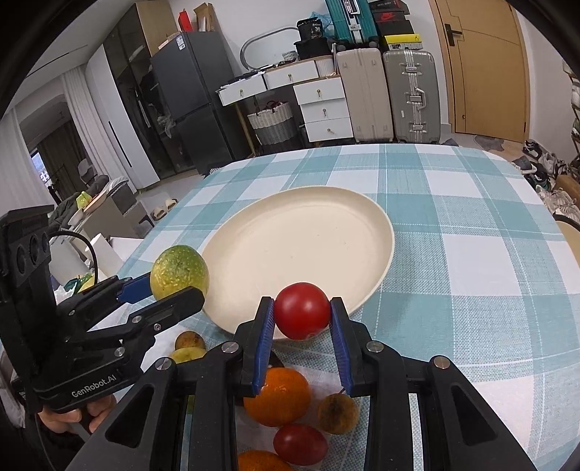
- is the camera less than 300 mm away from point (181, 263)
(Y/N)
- Y.
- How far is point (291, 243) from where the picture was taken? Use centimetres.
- 26.7 cm.
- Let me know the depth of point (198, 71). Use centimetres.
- 149.7 cm.
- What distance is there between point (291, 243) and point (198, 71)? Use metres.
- 2.105 m.
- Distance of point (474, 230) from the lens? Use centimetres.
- 19.5 cm.
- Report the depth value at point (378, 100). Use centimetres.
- 135.7 cm.
